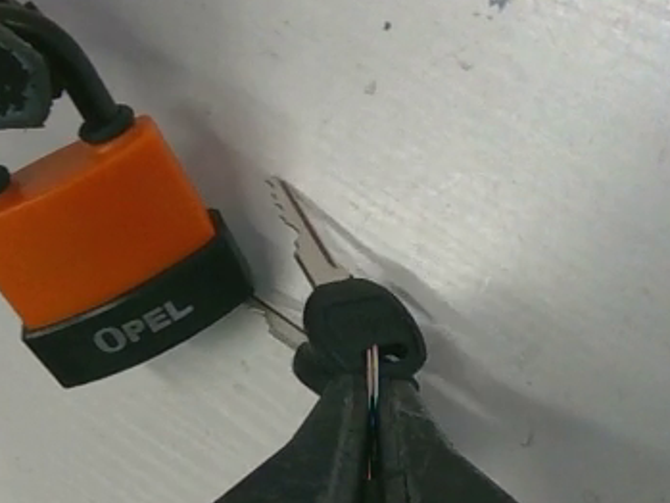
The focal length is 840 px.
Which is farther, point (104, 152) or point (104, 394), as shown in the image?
point (104, 394)

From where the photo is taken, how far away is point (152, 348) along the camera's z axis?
17.3cm

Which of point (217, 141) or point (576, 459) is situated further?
point (217, 141)

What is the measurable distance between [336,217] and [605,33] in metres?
0.065

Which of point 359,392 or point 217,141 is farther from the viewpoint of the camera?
point 217,141

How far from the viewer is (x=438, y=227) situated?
169 millimetres

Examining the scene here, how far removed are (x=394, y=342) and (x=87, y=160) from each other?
0.068m

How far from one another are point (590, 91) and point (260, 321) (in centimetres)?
8.7

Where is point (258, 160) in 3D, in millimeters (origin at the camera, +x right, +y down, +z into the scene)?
(-16, -20, 185)

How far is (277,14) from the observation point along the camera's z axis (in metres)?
0.178

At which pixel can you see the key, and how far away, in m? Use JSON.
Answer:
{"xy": [315, 260], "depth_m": 0.182}

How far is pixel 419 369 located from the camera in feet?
0.541

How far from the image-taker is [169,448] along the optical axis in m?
0.208

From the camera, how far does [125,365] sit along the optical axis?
173 millimetres

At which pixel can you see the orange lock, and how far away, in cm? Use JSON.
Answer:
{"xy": [91, 229], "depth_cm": 16.2}

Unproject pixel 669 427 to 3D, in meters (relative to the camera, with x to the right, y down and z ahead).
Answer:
(0.064, 0.034, 0.154)

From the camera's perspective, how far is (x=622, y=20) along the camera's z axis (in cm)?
14.8

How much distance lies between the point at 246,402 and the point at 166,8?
0.091 metres

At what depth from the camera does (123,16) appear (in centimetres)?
19.5
